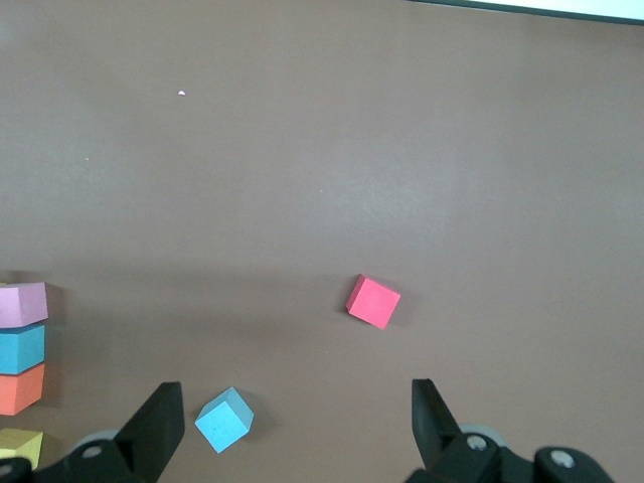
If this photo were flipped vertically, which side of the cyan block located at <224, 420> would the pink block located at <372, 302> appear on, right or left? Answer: right
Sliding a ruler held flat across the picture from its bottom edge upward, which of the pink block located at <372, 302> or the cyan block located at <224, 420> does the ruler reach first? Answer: the cyan block
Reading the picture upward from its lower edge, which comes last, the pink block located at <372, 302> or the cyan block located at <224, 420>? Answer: the pink block
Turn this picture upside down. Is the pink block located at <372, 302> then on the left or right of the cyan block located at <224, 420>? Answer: left
